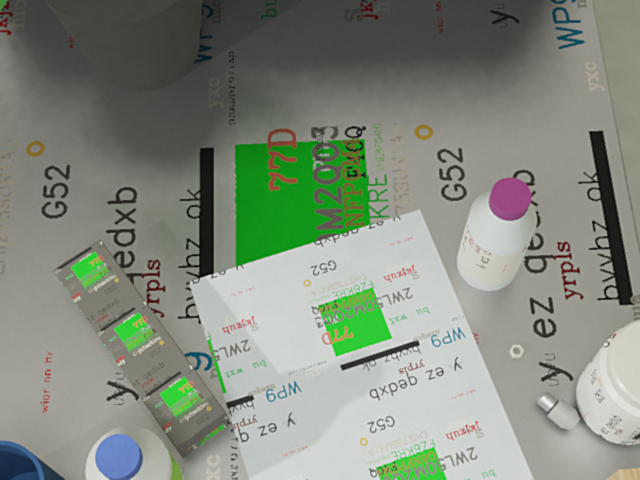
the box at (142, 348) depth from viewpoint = 79.1 cm
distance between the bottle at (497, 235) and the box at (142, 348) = 29.0 cm
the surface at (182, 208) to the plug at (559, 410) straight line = 36.1 cm
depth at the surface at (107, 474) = 66.9 cm
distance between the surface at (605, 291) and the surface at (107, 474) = 43.6 cm
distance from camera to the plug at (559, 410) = 78.6 cm
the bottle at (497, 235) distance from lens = 76.0 cm
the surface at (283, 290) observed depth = 85.0 cm
